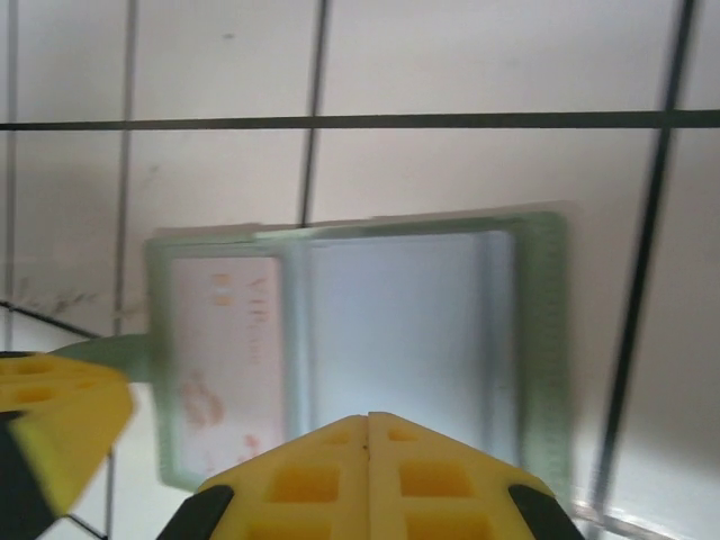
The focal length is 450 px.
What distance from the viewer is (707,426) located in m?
0.101

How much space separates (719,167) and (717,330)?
0.036m

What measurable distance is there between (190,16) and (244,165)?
66 mm

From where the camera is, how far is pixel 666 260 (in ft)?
0.338

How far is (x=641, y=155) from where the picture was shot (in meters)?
0.104

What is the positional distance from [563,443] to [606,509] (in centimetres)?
1.9

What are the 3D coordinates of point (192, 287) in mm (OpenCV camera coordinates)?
(-66, 5, 175)

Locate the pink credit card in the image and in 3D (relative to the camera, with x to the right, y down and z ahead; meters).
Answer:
(219, 359), at (-0.053, 0.032, 0.168)

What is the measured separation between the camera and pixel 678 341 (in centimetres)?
10.3

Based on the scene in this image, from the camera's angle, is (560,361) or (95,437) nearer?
(560,361)

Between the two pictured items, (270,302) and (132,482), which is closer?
(270,302)

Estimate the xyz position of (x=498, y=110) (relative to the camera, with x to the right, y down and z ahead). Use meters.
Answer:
(0.038, -0.044, 0.119)

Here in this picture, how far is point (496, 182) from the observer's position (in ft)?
0.395

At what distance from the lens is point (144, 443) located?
19.9 centimetres

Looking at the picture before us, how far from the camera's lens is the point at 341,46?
141 mm

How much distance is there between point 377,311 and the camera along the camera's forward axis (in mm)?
136

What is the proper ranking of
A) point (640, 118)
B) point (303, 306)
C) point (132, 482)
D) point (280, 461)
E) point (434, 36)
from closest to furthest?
point (280, 461) → point (640, 118) → point (434, 36) → point (303, 306) → point (132, 482)

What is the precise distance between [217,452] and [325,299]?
0.079 metres
